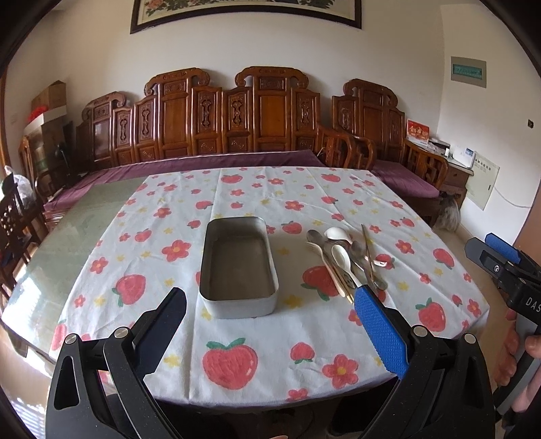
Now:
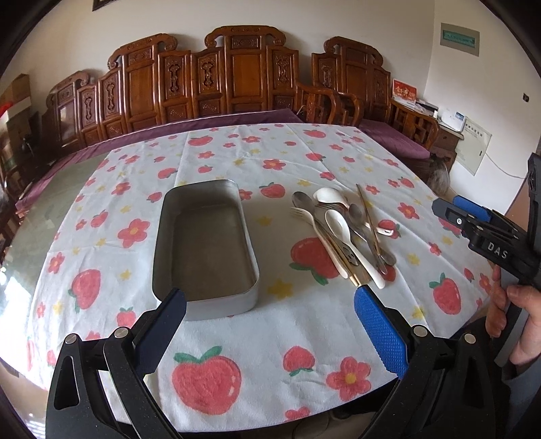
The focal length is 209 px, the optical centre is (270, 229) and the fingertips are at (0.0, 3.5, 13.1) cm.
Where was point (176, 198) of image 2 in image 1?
[215, 228]
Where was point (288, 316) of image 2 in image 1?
[296, 321]
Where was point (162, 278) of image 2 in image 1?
[204, 285]
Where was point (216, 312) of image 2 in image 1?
[243, 312]
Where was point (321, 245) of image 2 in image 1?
[327, 272]
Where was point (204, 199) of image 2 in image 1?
[236, 230]
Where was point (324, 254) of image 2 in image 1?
[328, 278]
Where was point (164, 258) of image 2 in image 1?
[205, 273]
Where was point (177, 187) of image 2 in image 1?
[215, 220]
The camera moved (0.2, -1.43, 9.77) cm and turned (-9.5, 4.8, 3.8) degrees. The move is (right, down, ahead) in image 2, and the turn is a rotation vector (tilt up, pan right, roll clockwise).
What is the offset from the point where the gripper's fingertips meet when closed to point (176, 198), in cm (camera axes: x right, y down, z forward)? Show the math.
Same point in image 1: (215, 228)
Lens distortion: too large to triangulate
Depth by eye: about 32.3 cm
Right of the camera: about -15.7 cm
Down from the camera: about -5.3 cm
From the fingertips = (right, down, depth) - fingertips = (-15.7, -5.3, 32.3) - (0.0, 3.5, 13.1) = (-15.7, -8.8, 19.2) cm
Would the fingertips close on that exact spot? no
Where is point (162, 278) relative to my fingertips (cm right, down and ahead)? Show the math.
Same point in image 1: (204, 285)
Lens distortion: too large to triangulate
Depth by eye: about 22.9 cm
Right of the camera: about -13.4 cm
Down from the camera: about 6.0 cm
From the fingertips = (right, down, depth) - fingertips = (-13.4, 6.0, 22.9) - (0.0, 3.5, 13.1) = (-13.4, 2.5, 9.8) cm
Would the fingertips close on that exact spot? no
